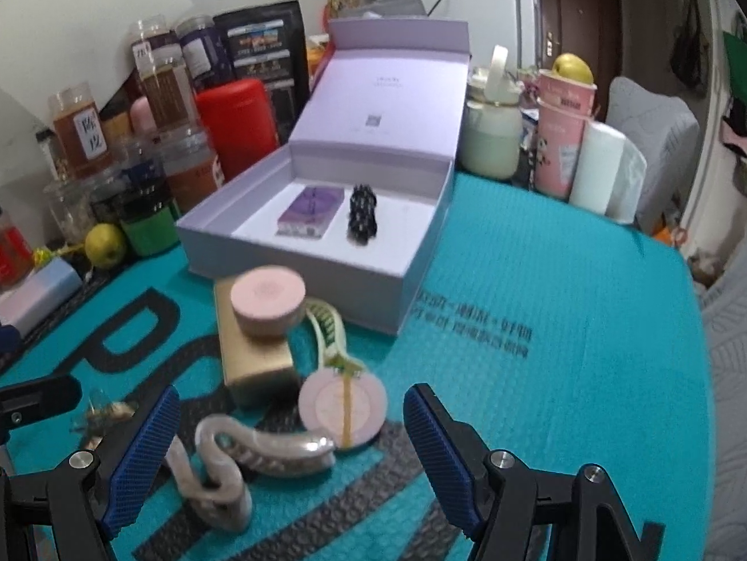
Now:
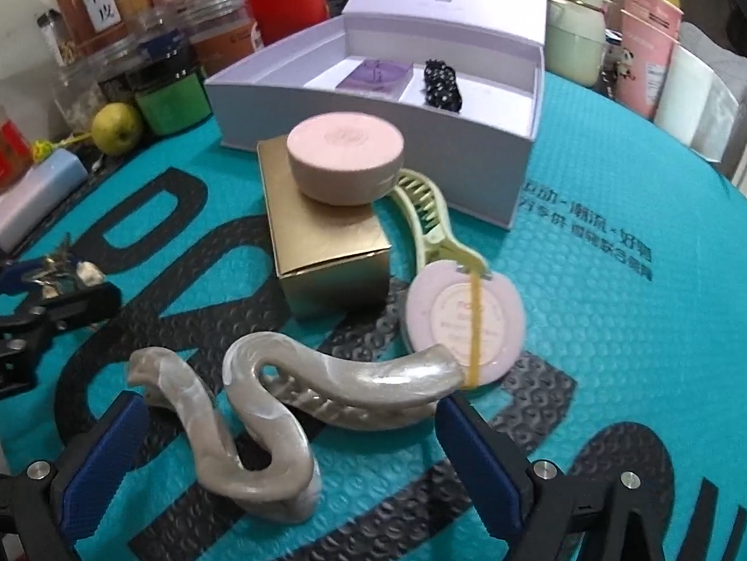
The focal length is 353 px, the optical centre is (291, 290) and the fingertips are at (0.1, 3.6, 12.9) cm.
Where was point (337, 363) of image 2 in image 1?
[257, 434]
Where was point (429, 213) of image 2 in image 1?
[329, 334]
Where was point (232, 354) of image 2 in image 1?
[200, 428]
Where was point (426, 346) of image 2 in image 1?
[312, 426]
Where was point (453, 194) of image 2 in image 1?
[354, 313]
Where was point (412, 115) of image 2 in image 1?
[318, 263]
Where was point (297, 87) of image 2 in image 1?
[240, 237]
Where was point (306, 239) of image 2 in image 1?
[242, 358]
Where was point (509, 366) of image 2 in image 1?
[374, 434]
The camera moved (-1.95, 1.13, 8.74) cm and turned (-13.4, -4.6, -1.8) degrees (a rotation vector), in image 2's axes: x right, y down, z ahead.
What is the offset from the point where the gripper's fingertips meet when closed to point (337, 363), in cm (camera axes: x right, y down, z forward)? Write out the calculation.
In image 1: (257, 434)
Lens distortion: too large to triangulate
Depth ≈ 11.0 cm
Right of the camera = (x - centre x) · depth / focal length = (337 - 291) · 11.0 / 353 = 1.4 cm
Down from the camera = (y - centre y) · depth / focal length = (363 - 290) · 11.0 / 353 = 2.3 cm
From the fingertips = (right, down, depth) - fingertips = (1.4, 2.3, 11.0) - (0.1, 3.6, 12.9) = (1.3, -1.3, -1.9) cm
Is that point where the fingertips would close? maybe
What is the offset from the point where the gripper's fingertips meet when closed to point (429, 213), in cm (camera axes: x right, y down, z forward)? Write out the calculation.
In image 1: (329, 334)
Lens distortion: too large to triangulate
Depth ≈ 16.2 cm
Right of the camera ≈ 6.8 cm
Down from the camera ≈ -3.8 cm
From the fingertips = (right, down, depth) - fingertips = (6.8, -3.8, 16.2) - (0.1, 3.6, 12.9) = (6.7, -7.4, 3.3) cm
Is that point where the fingertips would close? no
